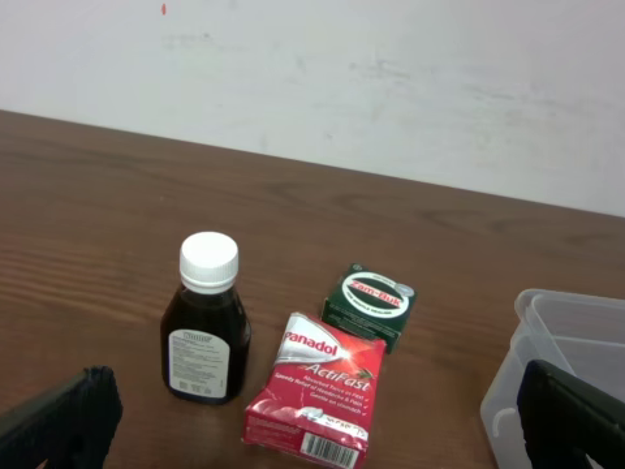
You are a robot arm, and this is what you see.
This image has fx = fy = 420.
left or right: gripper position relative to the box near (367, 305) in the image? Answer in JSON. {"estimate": "left"}
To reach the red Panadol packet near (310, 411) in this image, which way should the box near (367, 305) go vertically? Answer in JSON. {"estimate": "down"}
